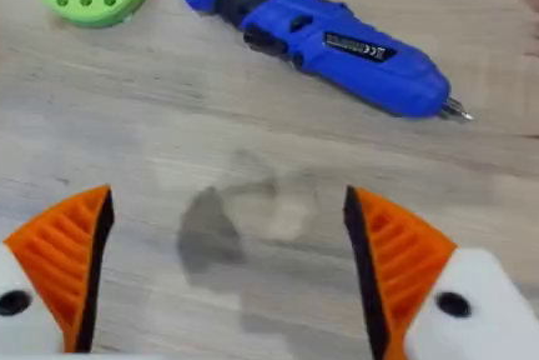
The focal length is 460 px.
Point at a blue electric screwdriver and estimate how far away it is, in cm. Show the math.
Position in the image: (303, 29)
Edges: (318, 75), (348, 9)
Size in pixels = √((348 - 318)² + (75 - 9)²) = 72 px
Actual size ≈ 5.0 cm
Depth = focal length × actual size / size in pixels = 460 × 5.0 / 72 = 31.9 cm
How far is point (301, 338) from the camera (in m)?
0.357
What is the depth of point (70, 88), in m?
0.374
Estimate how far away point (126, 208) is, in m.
0.370
